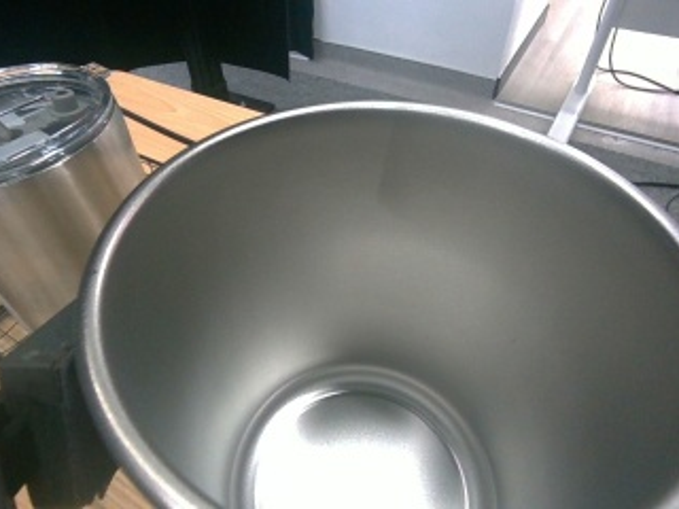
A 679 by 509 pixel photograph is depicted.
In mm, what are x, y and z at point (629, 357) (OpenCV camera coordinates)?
(51, 18, 82)

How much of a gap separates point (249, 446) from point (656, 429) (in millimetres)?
88

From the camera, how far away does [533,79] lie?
1.83 m

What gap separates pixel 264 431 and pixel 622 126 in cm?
190.7

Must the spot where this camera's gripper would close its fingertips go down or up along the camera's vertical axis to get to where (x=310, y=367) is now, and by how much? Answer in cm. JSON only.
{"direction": "down", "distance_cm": 2.7}

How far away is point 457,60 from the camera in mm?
1727

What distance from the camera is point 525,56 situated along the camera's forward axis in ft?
6.46

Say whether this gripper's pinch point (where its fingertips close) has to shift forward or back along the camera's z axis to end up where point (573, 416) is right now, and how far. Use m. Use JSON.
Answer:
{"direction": "back", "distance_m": 0.022}

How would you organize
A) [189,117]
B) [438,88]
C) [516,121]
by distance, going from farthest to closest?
1. [438,88]
2. [516,121]
3. [189,117]

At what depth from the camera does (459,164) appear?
0.333 feet

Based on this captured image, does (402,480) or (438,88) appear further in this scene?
(438,88)

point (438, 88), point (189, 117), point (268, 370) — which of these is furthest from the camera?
point (438, 88)

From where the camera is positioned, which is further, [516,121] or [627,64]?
[627,64]

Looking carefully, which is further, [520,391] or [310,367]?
[310,367]

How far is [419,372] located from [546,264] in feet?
0.17

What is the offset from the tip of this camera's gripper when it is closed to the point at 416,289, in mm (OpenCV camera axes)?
(13, 3, 11)

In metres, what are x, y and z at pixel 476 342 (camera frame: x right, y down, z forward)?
(0.034, 0.022, 0.117)

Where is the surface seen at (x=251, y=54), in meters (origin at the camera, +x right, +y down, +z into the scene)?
(-0.273, -0.621, 1.419)

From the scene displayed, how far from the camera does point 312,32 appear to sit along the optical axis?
1.90m

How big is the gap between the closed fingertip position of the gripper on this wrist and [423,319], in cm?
2.3

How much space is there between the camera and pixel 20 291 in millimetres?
196

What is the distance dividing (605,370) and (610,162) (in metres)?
1.72

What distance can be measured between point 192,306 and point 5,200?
121mm

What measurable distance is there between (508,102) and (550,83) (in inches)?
9.72

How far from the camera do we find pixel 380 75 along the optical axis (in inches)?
75.10

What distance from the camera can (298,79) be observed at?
192.2 centimetres

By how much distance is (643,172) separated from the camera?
5.000 feet
